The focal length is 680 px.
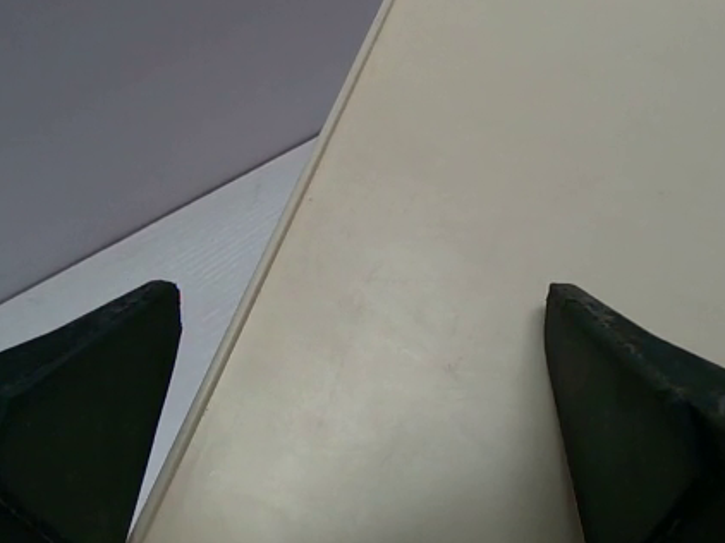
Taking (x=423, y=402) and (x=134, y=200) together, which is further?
(x=134, y=200)

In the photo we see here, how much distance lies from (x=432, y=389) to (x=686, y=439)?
0.067 meters

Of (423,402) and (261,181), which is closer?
(423,402)

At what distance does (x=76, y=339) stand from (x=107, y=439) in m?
0.019

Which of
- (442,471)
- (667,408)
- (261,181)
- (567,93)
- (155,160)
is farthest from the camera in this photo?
(261,181)

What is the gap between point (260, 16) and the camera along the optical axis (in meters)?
0.330

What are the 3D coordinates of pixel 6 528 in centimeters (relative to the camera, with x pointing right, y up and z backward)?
(-4.4, -3.2, -8.7)

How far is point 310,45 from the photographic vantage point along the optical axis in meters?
0.369

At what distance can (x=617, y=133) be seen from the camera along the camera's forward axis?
160 millimetres

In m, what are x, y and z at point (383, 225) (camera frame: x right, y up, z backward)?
(0.005, 0.010, -0.152)

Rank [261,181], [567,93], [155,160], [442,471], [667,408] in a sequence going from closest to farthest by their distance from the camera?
1. [667,408]
2. [442,471]
3. [567,93]
4. [155,160]
5. [261,181]

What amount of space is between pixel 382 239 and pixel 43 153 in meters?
0.242

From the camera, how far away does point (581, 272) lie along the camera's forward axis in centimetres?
14.9

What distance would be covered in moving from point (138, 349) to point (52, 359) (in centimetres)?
2.9

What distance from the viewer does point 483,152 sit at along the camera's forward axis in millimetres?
158

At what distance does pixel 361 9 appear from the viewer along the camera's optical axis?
1.204 ft

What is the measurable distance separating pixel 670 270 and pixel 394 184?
2.56 inches

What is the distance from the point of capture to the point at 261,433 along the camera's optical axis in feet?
0.450

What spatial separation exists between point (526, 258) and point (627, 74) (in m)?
0.057

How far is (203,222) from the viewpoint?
42.3cm

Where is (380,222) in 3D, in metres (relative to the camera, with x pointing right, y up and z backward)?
(0.004, 0.011, -0.153)

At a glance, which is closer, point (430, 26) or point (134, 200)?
point (430, 26)

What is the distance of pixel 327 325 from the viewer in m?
0.145
